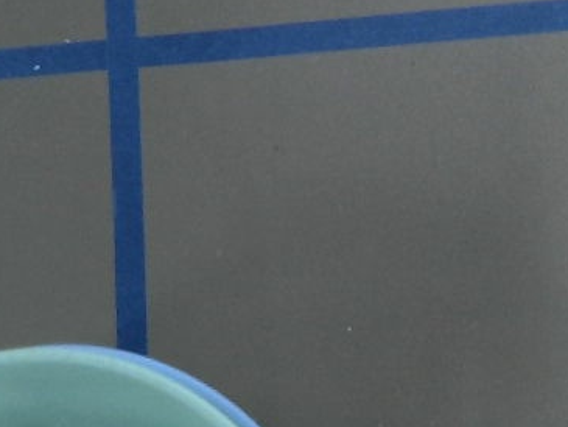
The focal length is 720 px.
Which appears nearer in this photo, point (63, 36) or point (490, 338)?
point (490, 338)

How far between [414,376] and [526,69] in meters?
0.100

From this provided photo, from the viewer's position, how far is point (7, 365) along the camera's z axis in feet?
0.592

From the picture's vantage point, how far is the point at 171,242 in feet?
0.747

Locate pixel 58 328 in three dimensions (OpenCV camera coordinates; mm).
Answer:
(-72, 37, 228)

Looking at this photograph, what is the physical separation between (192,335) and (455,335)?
81 mm

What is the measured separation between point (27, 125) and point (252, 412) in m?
0.118

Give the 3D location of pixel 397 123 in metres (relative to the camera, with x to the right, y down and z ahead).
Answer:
(0.035, -0.028, 0.226)

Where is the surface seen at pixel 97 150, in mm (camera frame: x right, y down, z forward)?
(-60, -20, 233)

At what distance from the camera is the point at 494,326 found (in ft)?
0.709

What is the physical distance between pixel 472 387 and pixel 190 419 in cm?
8.6

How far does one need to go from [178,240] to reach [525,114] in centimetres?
11.4

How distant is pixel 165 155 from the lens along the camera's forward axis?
0.231 meters

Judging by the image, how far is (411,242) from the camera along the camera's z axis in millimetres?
221

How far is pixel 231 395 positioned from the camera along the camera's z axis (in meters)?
0.221

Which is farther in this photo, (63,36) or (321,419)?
(63,36)

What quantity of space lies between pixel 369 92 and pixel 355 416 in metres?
0.100

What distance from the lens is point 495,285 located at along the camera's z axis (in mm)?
218

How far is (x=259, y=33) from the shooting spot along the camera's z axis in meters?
0.233

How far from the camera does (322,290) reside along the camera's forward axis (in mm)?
222
